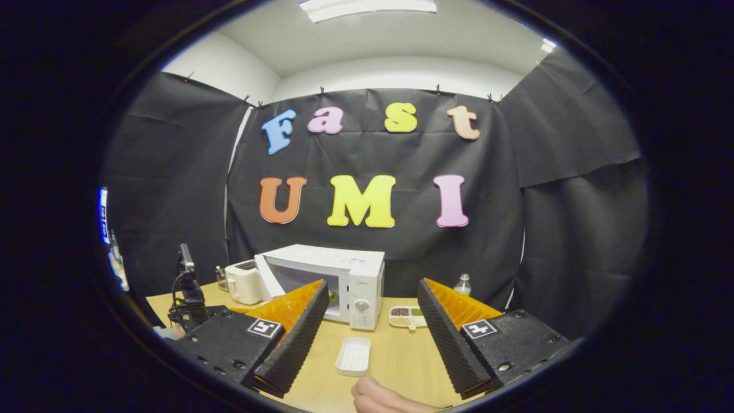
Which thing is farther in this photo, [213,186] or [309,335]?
[213,186]

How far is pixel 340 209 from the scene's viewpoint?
94.2 cm

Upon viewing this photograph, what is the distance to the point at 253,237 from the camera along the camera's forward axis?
2.959ft

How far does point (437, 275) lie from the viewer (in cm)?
82.6

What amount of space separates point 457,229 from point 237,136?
1.545 metres

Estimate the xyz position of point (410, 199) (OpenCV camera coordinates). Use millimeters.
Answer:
(209, -61, 901)

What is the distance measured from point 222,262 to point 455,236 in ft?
4.413

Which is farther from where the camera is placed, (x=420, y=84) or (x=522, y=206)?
(x=420, y=84)

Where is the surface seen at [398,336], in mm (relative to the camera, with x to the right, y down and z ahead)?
(93, 448, 439)

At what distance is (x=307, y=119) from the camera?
100.3 cm

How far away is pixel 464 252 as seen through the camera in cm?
80.9

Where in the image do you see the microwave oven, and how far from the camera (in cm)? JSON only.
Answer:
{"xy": [358, 287], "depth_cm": 47.2}

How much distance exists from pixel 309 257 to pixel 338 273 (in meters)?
0.154

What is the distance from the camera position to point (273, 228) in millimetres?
929

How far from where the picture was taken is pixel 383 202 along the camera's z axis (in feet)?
3.030

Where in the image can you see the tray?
(353, 355)

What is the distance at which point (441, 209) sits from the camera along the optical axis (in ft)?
2.811

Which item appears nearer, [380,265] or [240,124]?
[380,265]

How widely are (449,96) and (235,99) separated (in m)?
1.568
